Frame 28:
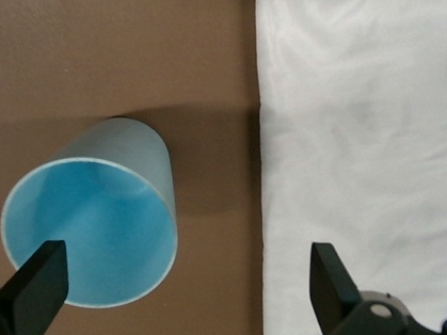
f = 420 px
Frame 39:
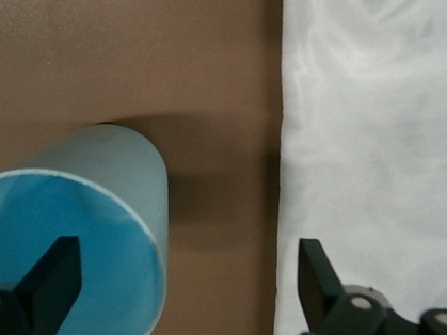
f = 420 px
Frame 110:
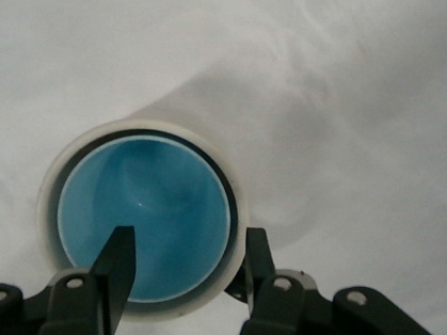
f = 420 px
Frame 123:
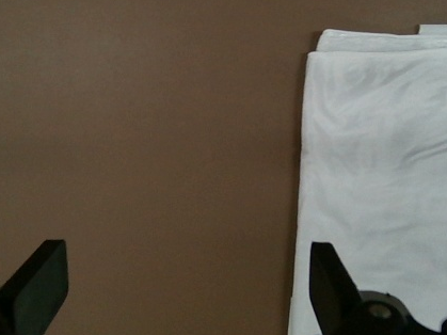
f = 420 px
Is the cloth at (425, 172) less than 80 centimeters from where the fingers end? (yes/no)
yes
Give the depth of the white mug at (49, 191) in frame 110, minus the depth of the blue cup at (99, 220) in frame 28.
-6 centimeters
